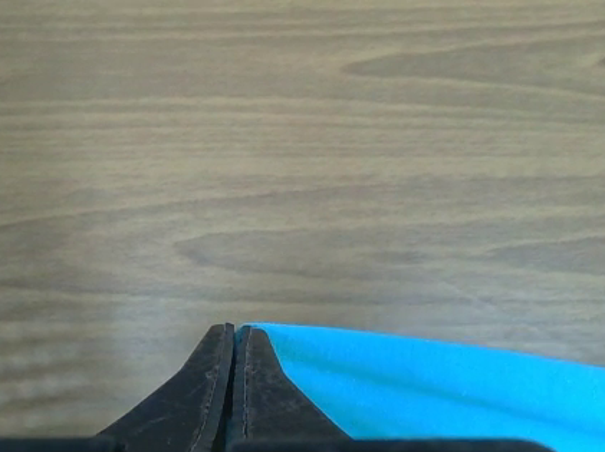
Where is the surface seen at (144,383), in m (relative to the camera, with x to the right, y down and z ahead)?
(-0.055, 0.055, 0.189)

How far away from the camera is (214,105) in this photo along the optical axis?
0.212 m

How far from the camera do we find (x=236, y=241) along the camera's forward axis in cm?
20.2

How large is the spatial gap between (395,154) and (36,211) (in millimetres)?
133

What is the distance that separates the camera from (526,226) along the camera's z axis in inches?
8.35

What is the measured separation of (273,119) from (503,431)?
13.7cm

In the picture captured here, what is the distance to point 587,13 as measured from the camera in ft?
0.763

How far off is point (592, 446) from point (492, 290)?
0.063 metres

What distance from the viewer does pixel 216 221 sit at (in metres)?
0.203

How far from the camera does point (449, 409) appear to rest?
0.192 m

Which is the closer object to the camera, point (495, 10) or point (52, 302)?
point (52, 302)

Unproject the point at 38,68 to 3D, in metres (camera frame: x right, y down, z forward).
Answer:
(-0.100, -0.060, 0.210)

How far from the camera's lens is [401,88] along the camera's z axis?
8.65 inches

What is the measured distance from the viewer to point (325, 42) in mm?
221

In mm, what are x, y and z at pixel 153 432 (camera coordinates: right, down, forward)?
(-21, 29, 76)

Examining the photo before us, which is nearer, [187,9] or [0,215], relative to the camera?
[0,215]

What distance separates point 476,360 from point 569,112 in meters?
0.101

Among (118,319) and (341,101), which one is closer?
(118,319)

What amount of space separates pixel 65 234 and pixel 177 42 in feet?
0.275

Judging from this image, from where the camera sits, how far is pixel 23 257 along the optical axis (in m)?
0.194

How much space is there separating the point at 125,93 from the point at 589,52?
6.99 inches
